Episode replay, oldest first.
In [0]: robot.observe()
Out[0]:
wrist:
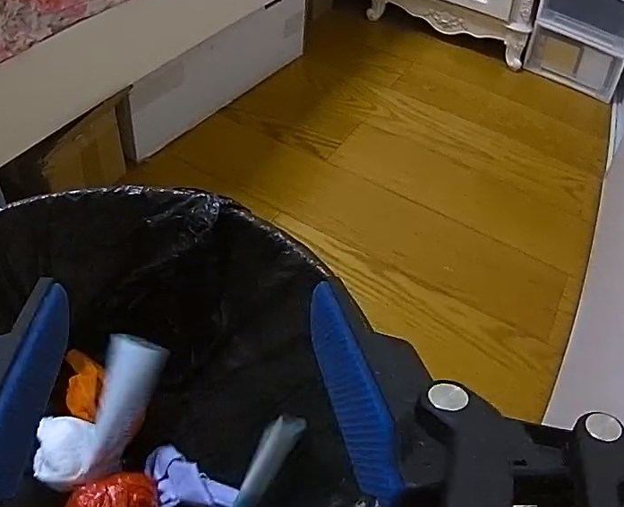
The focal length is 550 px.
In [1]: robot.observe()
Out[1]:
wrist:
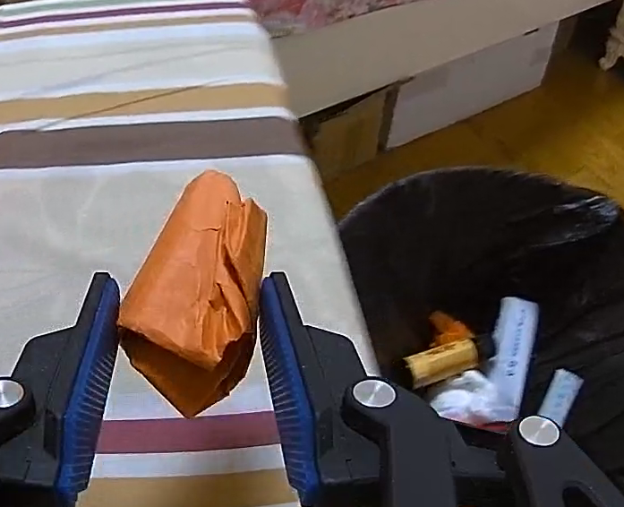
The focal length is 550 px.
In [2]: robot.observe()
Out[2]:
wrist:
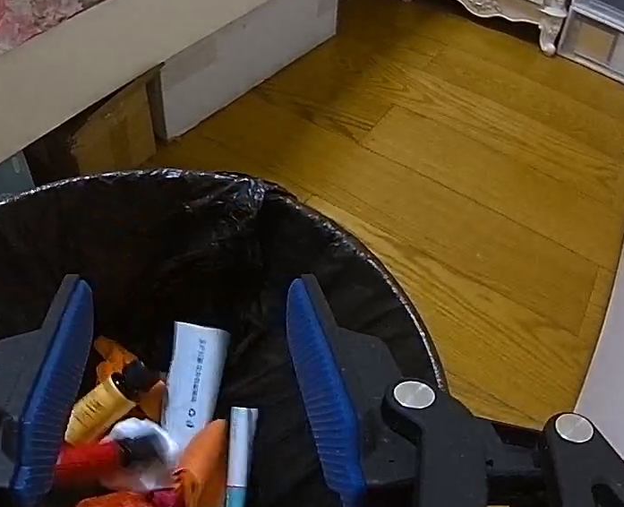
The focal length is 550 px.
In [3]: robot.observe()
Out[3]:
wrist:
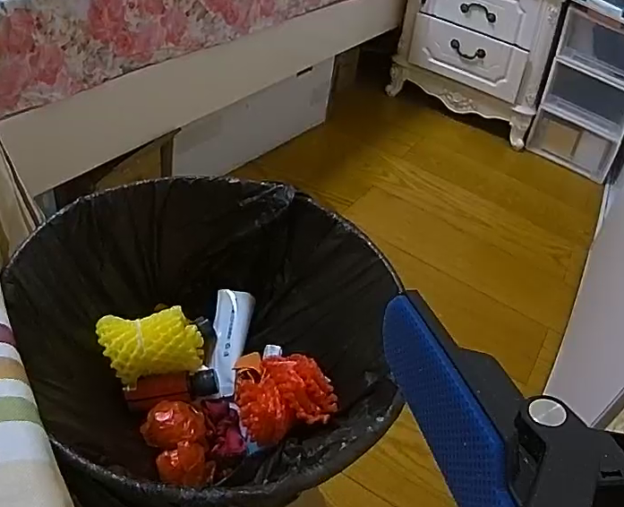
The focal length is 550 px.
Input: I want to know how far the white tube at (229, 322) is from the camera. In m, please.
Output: 0.441 m
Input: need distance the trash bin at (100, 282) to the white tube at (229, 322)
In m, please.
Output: 0.107 m
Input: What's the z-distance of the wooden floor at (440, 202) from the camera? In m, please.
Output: 1.452 m
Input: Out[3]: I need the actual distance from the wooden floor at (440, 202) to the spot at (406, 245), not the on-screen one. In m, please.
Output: 0.223 m
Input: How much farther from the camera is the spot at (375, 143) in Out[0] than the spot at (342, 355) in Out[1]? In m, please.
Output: 1.151 m
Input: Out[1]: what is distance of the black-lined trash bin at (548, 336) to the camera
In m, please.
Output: 0.386 m
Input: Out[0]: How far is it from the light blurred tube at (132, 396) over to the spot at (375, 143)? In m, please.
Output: 1.041 m
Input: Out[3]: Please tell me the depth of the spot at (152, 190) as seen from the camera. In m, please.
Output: 0.418 m
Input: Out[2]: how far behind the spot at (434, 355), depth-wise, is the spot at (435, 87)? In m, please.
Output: 1.098 m
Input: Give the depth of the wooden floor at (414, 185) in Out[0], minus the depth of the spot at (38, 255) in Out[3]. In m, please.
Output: 0.819 m
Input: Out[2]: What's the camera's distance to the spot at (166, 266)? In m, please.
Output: 0.303 m
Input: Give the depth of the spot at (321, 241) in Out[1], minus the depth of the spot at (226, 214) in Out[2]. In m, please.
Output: -0.054 m
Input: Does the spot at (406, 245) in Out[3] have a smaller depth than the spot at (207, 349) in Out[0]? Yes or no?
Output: no
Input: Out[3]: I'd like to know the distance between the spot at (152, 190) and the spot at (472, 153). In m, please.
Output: 1.436 m
